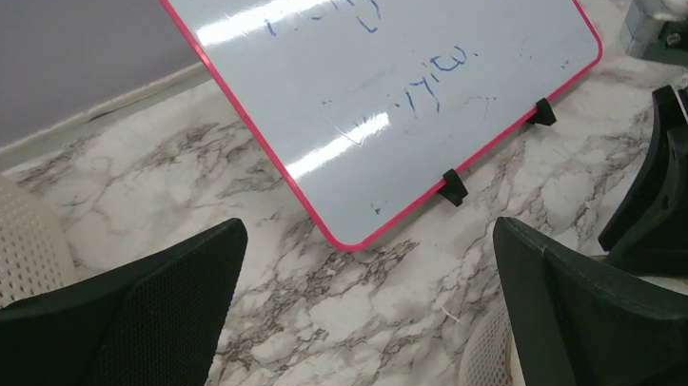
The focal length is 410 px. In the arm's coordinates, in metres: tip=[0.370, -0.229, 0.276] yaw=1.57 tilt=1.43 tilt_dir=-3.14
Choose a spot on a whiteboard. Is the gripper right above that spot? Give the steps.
Whiteboard: at (386, 48)
Spot straight below the gripper: (377, 347)
Gap right in the image ~ 0.008 m
Gap up in the image ~ 0.260 m
Image right, in the arm's axes = (cos(yaw), sin(yaw)) = (cos(1.57), sin(1.57)) = (0.001, 1.000)
Image up, in the arm's axes = (-sin(yaw), cos(yaw)) = (-1.000, 0.001)
Move = gap right * image right + gap up * image up = 0.008 * (0.001, 1.000) + 0.260 * (-1.000, 0.001) = (-0.260, 0.008) m
Target = tip + move = (0.370, -0.229) + (-0.260, 0.008) = (0.110, -0.221) m
Length of the move = sqrt((-0.260)**2 + 0.008**2) = 0.260 m
Lined up (within 0.02 m)? 0.260 >= 0.02, so no
